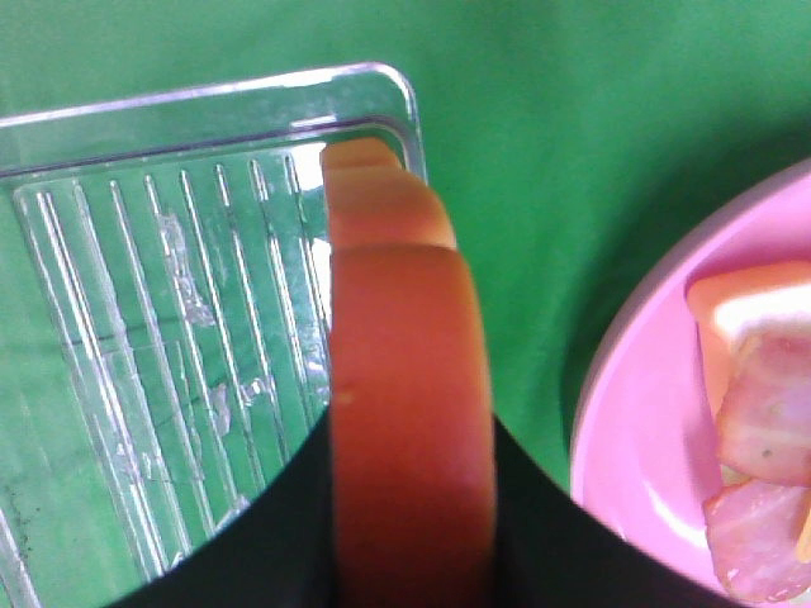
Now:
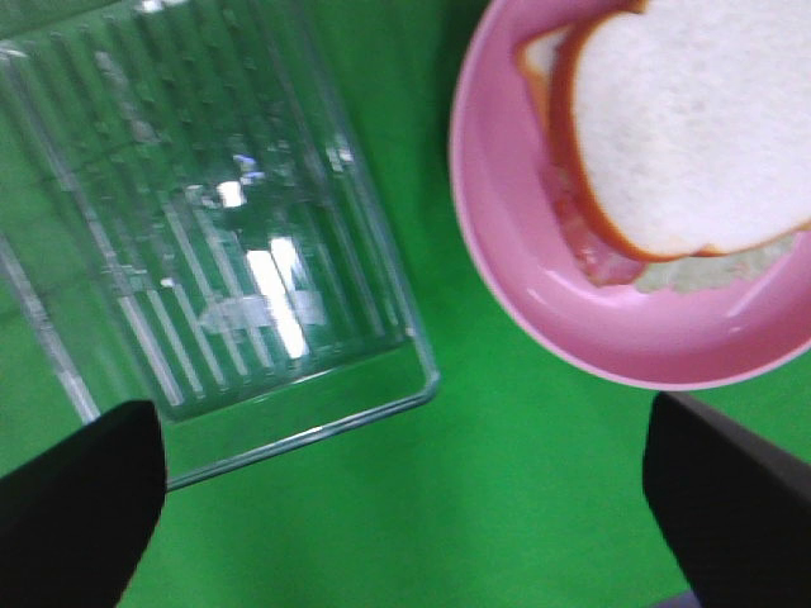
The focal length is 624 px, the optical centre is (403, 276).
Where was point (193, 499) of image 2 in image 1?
out of view
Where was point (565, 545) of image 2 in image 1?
out of view
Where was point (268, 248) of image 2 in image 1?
hidden
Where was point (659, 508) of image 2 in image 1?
on the gripper
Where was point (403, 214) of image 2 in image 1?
hidden
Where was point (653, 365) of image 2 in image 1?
out of view
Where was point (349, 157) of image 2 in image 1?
hidden
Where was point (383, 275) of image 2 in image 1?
hidden
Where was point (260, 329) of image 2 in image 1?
hidden
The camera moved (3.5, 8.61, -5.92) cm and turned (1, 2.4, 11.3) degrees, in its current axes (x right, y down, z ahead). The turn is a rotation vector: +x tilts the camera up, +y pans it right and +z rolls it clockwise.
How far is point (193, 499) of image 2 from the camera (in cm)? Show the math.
Same point in image 1: out of view, so can't triangulate
Depth by eye ≈ 30.2 cm
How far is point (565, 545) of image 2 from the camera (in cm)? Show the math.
Same point in image 1: out of view, so can't triangulate
Depth by eye ≈ 33.4 cm
